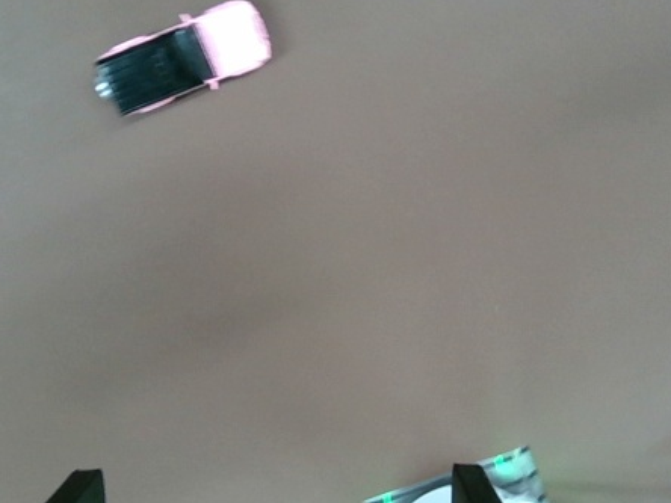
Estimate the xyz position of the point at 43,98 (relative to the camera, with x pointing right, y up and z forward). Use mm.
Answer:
(-241, 126, 474)

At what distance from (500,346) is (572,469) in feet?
0.627

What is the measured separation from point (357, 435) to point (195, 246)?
0.268 m

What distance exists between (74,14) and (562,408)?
593mm

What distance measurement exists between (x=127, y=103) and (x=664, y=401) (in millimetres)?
605

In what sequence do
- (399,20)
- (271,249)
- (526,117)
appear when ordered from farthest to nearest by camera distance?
(271,249), (526,117), (399,20)

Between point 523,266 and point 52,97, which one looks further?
point 523,266

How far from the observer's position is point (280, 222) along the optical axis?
526 millimetres

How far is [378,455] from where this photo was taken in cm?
63.6

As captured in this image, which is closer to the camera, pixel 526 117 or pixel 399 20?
pixel 399 20

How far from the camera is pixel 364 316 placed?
22.32 inches

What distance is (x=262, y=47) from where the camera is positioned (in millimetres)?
456

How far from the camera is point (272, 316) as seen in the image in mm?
562

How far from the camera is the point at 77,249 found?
525 millimetres

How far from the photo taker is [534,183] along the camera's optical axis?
0.524 metres

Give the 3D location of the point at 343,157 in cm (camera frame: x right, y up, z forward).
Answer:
(0.7, 8.0, 50.6)

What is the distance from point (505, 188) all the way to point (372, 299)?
0.520ft

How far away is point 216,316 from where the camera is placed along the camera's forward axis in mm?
559

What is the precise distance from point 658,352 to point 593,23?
33.7 cm

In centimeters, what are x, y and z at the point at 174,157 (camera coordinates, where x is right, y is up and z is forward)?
(-13.8, 8.0, 49.9)

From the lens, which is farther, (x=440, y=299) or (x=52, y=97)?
(x=440, y=299)

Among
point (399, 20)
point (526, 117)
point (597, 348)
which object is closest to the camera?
point (399, 20)

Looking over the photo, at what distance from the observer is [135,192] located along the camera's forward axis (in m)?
0.508
